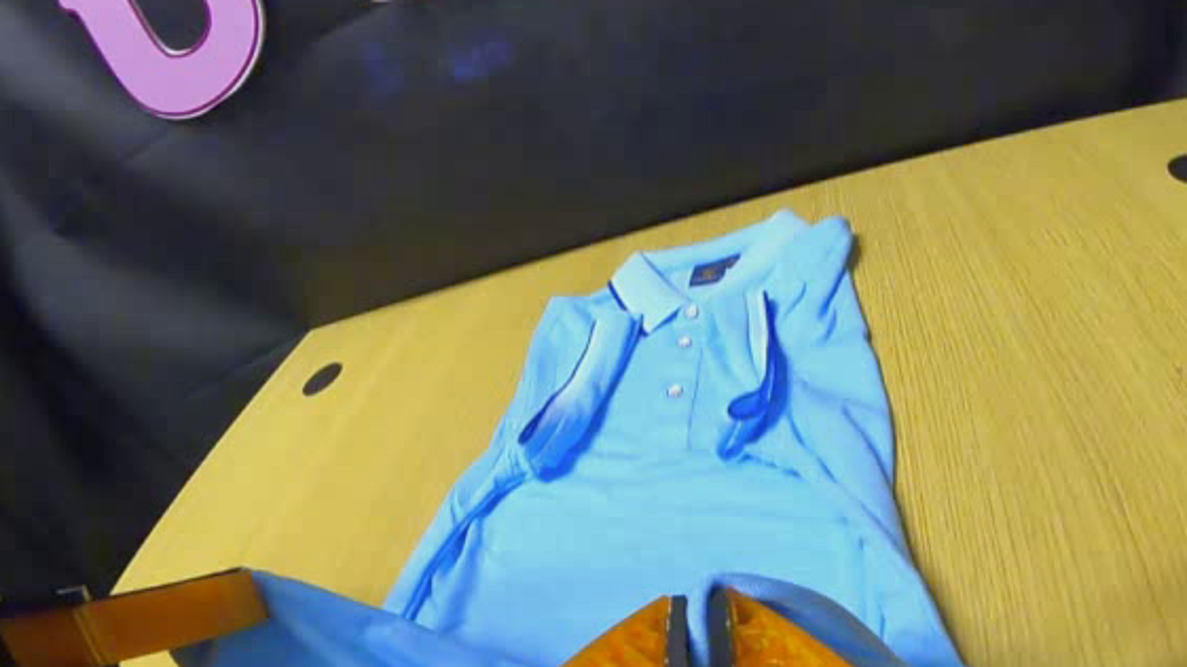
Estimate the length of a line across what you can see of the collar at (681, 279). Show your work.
Actual size: about 13.7 cm
Edge pixels: (618, 300), (789, 245)
Size in the image = sqrt((789 - 618)^2 + (300 - 245)^2) = 180 px
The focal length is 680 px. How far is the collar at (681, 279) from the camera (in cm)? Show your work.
Distance from the camera = focal length * actual size / size in the image = 680 * 13.7 / 180 = 51.8 cm
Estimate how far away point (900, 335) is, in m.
0.379
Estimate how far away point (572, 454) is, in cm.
37.8
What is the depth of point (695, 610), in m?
0.130
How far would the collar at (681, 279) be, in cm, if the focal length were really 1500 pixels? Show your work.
Distance from the camera = focal length * actual size / size in the image = 1500 * 13.7 / 180 = 114.2 cm
